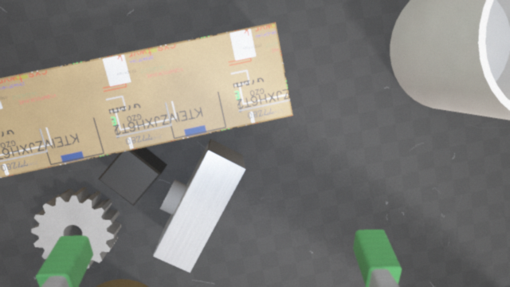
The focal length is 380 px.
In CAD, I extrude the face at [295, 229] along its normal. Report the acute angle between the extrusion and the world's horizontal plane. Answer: 90 degrees.
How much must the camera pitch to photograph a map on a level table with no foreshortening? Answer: 11 degrees.
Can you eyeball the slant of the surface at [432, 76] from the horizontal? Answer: 90 degrees.
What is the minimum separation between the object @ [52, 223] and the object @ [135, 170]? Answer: 1.7 centimeters.
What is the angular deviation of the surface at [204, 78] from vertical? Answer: 90 degrees.
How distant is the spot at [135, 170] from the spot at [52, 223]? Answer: 6.6 centimeters.
